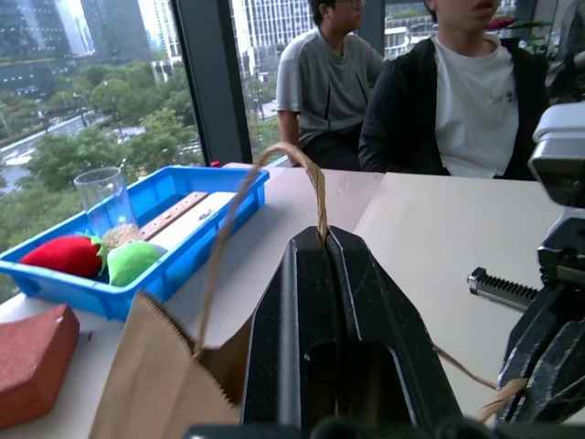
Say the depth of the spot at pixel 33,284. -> Somewhere near 0.426 meters.
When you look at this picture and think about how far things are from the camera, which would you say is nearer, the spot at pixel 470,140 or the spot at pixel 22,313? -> The spot at pixel 22,313, by the look of it.
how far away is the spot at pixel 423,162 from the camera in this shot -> Its depth is about 0.943 meters.
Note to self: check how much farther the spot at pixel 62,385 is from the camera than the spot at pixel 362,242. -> My estimate is 0.256 meters.
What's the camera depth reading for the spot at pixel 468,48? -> It's roughly 0.903 meters from the lens.
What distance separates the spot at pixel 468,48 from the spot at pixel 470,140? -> approx 0.229 meters
